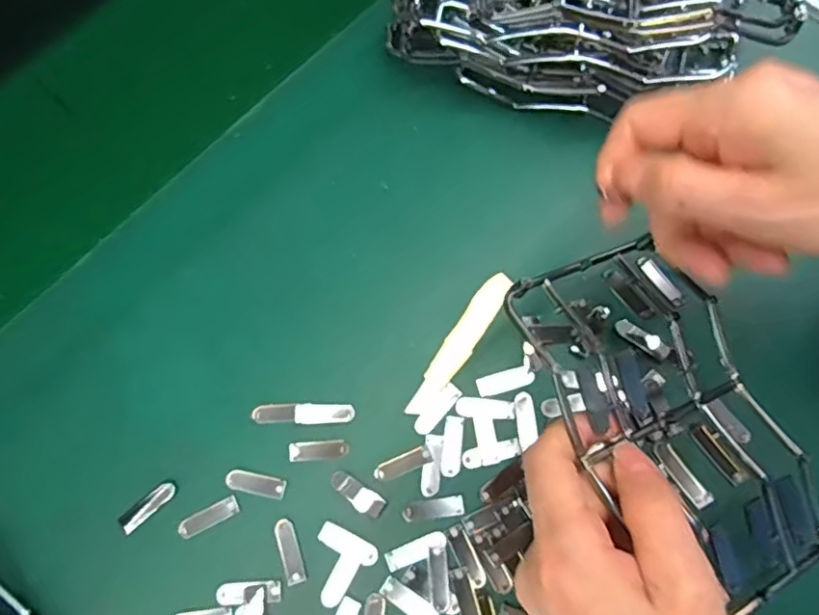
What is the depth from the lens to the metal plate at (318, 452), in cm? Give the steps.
Opposite edges: (288, 452), (349, 449)
Actual size across the line of sight ≈ 2.9 cm
Size in pixels = √((349 − 288)² + (452 − 449)²) = 61 px
Focal length ≈ 600 px
Depth = focal length × actual size / size in pixels = 600 × 2.9 / 61 = 28.5 cm
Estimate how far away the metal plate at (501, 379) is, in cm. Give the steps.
Opposite edges: (477, 390), (534, 373)
Actual size across the line of sight ≈ 2.9 cm
Size in pixels = √((534 − 477)² + (390 − 373)²) = 59 px
Depth = focal length × actual size / size in pixels = 600 × 2.9 / 59 = 29.5 cm
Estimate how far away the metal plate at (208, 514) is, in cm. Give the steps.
Opposite edges: (178, 533), (238, 502)
Actual size across the line of sight ≈ 3.1 cm
Size in pixels = √((238 − 178)² + (533 − 502)²) = 68 px
Depth = focal length × actual size / size in pixels = 600 × 3.1 / 68 = 27.4 cm
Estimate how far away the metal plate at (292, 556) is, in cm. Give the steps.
Opposite edges: (281, 518), (297, 584)
Actual size across the line of sight ≈ 3.1 cm
Size in pixels = √((297 − 281)² + (584 − 518)²) = 68 px
Depth = focal length × actual size / size in pixels = 600 × 3.1 / 68 = 27.4 cm
